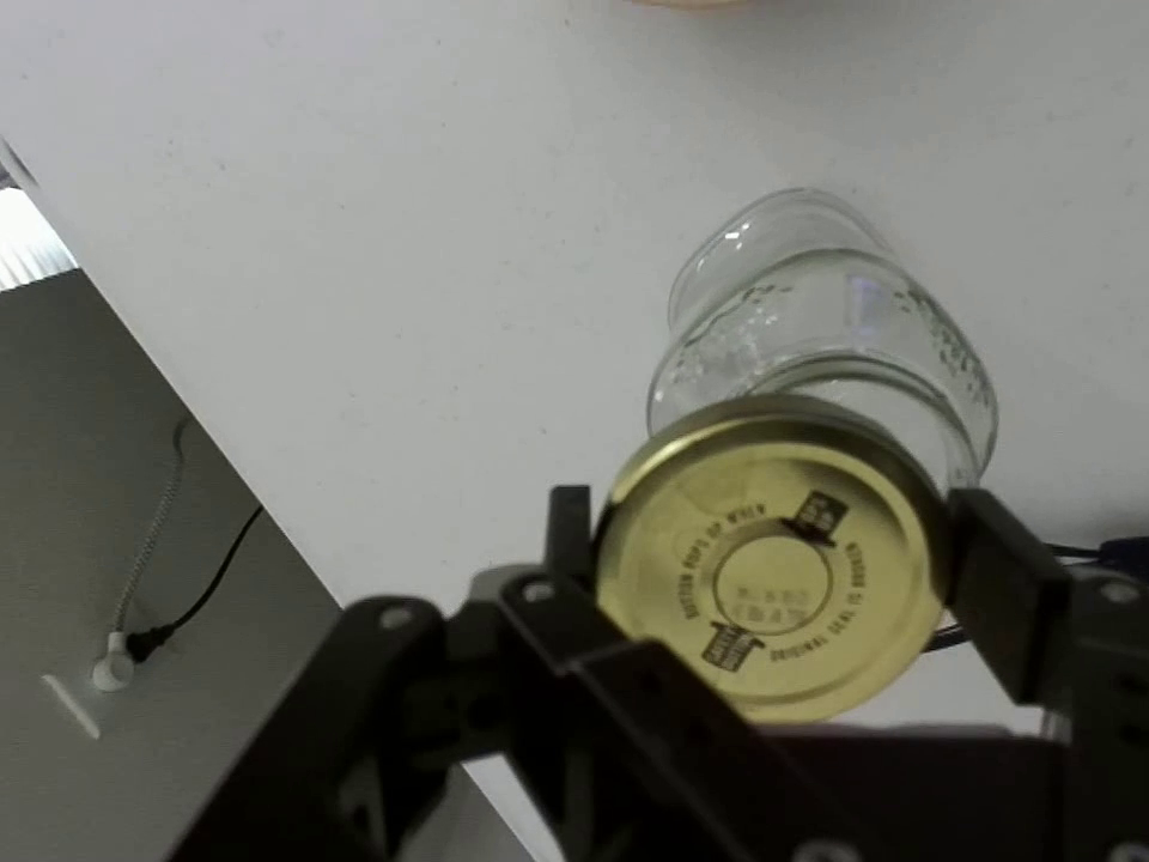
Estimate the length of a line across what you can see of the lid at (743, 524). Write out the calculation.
Physical size ~ 6.5 cm
Edge pixels: (638, 452), (922, 647)
Size in the image = sqrt((922 - 638)**2 + (647 - 452)**2) = 345 px
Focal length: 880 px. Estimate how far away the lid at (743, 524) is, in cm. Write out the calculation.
Distance = focal length * physical size / size in the image = 880 * 6.5 / 345 = 16.6 cm
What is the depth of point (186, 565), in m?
0.845
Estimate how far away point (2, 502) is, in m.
0.716
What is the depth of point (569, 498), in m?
0.154
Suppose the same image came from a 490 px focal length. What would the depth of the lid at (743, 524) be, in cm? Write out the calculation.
Distance = focal length * physical size / size in the image = 490 * 6.5 / 345 = 9.2 cm
